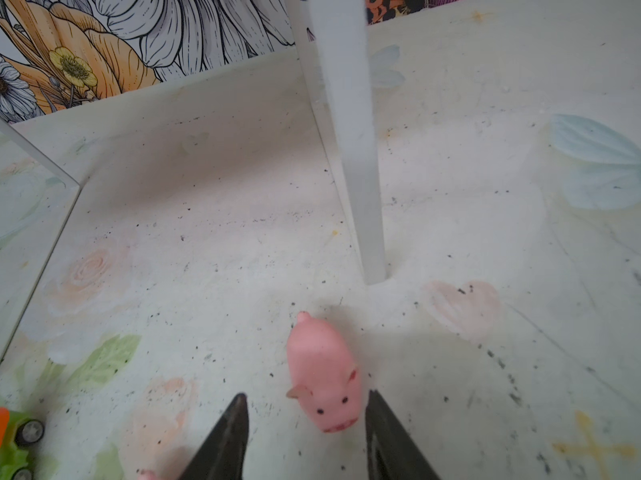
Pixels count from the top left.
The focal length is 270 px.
Under 40 mm from my fingertips to the lone pig at pixel (322, 382)? Answer yes or no.
=> yes
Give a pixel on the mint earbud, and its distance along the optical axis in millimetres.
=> No mint earbud in view, so I can't say.
